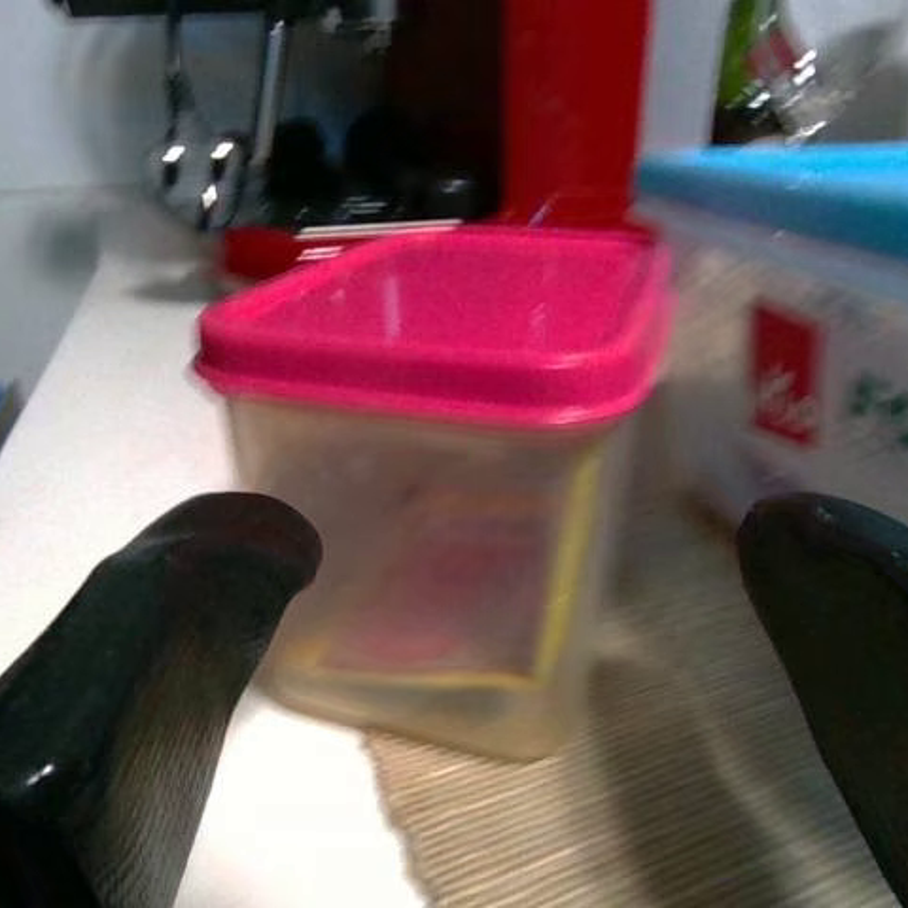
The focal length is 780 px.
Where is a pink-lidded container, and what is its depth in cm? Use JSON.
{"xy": [430, 388], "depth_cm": 10.3}
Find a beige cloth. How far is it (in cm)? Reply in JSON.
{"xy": [691, 795], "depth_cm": 11.5}
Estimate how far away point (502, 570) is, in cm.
11.3
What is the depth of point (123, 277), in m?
0.45
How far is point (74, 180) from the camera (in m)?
0.48
